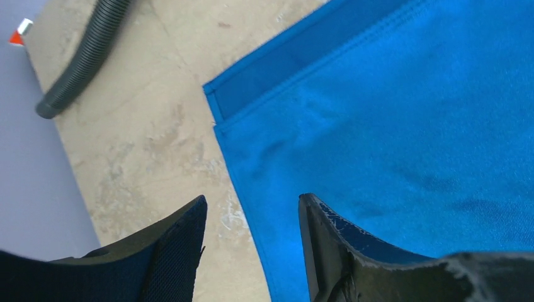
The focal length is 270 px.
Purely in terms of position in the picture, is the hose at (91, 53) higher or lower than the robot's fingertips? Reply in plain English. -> In the picture, the hose at (91, 53) appears higher than the robot's fingertips.
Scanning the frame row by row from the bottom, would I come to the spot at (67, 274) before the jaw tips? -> Yes.
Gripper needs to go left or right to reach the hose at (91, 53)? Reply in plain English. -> Relative to the end effector, the hose at (91, 53) falls on the left.
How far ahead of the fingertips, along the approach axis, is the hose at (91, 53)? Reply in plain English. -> The approach depth from the fingertips to the hose at (91, 53) is about 18.0 centimetres.
